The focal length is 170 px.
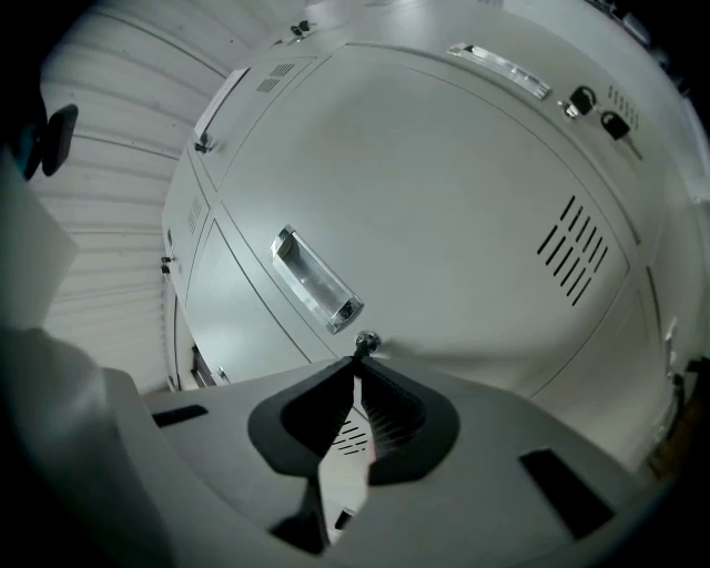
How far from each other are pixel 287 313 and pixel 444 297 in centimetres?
14.4

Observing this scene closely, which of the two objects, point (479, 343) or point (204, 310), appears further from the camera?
point (204, 310)

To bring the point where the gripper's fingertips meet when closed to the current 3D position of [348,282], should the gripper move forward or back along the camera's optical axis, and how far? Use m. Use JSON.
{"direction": "forward", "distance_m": 0.028}

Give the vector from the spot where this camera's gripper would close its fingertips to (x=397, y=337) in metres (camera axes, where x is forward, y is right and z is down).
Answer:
(0.018, 0.038, -0.006)

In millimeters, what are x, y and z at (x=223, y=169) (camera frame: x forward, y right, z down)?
(197, -216, -174)

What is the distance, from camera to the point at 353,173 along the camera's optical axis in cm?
12.6

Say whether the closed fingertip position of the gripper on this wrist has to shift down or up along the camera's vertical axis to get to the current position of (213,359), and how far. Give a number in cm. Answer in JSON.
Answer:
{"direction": "down", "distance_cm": 11.1}

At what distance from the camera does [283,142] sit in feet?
0.49

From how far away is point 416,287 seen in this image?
117 mm

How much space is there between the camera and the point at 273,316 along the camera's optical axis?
0.17m

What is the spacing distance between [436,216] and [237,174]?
0.834 ft

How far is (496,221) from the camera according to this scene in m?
0.09

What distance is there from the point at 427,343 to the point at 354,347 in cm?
6.0

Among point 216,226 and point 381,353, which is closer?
point 381,353

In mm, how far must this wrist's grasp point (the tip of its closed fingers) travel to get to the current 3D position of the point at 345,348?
36

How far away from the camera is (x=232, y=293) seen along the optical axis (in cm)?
19.7

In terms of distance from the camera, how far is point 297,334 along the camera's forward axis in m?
0.16

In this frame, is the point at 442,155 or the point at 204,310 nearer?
the point at 442,155

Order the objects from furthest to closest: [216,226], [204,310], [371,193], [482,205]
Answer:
[204,310] > [216,226] > [371,193] > [482,205]

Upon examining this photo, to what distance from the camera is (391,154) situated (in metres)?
0.11

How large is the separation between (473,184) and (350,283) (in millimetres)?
119

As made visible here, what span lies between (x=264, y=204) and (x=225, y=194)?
0.10m

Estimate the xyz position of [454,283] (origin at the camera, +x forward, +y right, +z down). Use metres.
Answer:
(0.107, 0.067, 0.004)

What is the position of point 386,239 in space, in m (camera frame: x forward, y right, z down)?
(0.121, 0.021, -0.028)

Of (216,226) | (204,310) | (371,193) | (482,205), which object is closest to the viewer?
(482,205)

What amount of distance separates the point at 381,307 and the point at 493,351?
0.09 metres

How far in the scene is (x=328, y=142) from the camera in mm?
131
